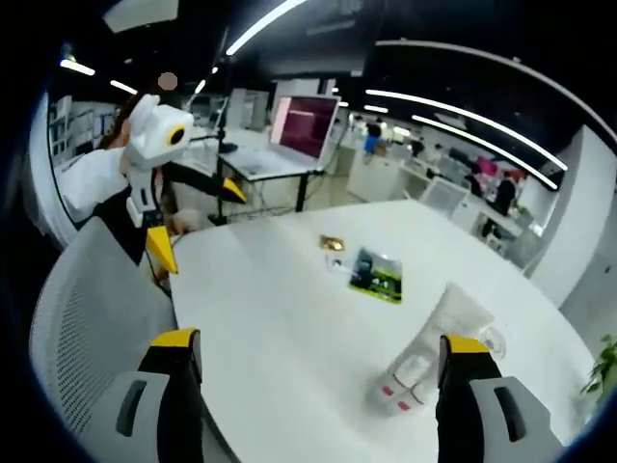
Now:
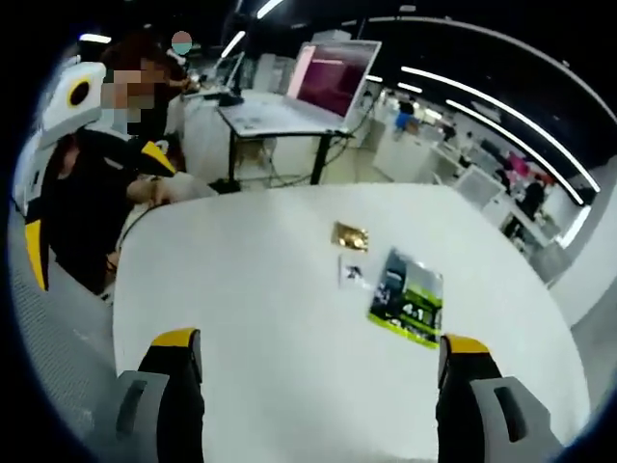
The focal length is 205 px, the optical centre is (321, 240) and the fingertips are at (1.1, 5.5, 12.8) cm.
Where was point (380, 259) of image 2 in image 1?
[353, 254]
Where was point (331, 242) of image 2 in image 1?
[319, 247]
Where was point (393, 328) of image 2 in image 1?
[369, 292]
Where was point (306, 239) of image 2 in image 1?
[302, 247]
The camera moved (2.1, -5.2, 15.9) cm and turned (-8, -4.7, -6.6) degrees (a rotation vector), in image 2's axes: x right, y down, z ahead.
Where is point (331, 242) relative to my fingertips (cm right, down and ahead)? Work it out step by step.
In image 1: (319, 247)
Lens distortion: small
Corrected for the turn = (319, 247) rotated by (8, 4.7, 6.6) degrees = (337, 219)
Parallax in y = 219 - 242 = -23 px
Pixels from centre = 219 - 240 = -21 px
Depth = (focal length * move down - pixels from centre * move ahead) / parallax = (205 * (-5.2) - (-21) * 15.9) / (-23) = (-1066 - (-333.9)) / (-23) = -732.1 / (-23) = 31.8 cm
Right of the camera = (x - centre x) * depth / focal length = (331 - 321) * 31.8 / 205 = 1.6 cm
Down from the camera = (y - centre y) * depth / focal length = (242 - 240) * 31.8 / 205 = 0.3 cm
From the fingertips = (right, down, depth) - fingertips = (1.6, 0.3, 31.8) - (1.1, 5.5, 12.8) = (0.5, -5.2, 19.0) cm
Is that point where the fingertips would close? no
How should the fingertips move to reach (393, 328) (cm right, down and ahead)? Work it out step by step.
In image 1: (369, 292)
Lens distortion: too large to triangulate
Depth: about 23.4 cm
Right of the camera: about 9.3 cm
Down from the camera: about 11.3 cm
From the fingertips = (right, down, depth) - fingertips = (9.3, 11.3, 23.4) - (1.1, 5.5, 12.8) = (8.2, 5.8, 10.6) cm
Is that point where the fingertips would close? no
